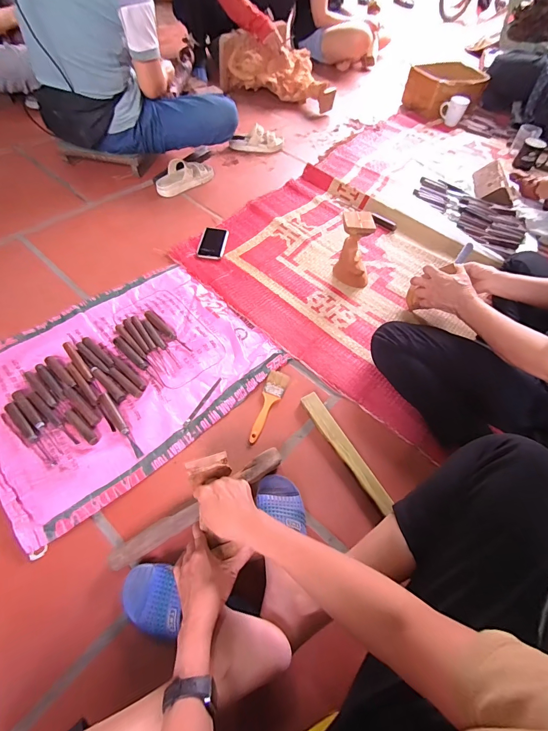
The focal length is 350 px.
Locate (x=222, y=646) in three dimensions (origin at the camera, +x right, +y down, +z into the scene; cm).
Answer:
(-6.4, 35.4, 44.3)

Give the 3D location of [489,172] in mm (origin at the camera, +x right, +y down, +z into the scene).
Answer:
(820, -734, 1339)

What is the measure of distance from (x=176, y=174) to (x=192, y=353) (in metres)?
0.77

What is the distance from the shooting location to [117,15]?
952mm

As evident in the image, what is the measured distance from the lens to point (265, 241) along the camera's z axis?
112.0cm

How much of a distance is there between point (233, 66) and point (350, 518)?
2015 mm

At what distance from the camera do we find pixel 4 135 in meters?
1.37

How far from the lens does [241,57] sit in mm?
1666

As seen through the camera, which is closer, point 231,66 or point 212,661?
point 212,661

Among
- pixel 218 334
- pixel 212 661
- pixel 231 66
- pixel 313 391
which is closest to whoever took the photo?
pixel 212 661

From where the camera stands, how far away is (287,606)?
0.50 meters

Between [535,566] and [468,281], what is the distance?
54.7 cm

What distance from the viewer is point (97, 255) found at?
1.04m

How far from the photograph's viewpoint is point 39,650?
52.5 cm

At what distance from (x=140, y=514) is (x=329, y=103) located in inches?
73.33

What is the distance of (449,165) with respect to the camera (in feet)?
4.59

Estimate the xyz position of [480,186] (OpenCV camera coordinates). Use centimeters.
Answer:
(79.0, -68.5, 134.6)

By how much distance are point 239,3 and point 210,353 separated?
1.73m

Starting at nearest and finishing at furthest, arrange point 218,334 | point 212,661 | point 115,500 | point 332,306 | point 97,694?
point 212,661
point 97,694
point 115,500
point 218,334
point 332,306

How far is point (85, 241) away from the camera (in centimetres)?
106.4

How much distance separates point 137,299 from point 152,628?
728mm

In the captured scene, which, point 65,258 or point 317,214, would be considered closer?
point 65,258

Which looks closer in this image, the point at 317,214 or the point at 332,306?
the point at 332,306
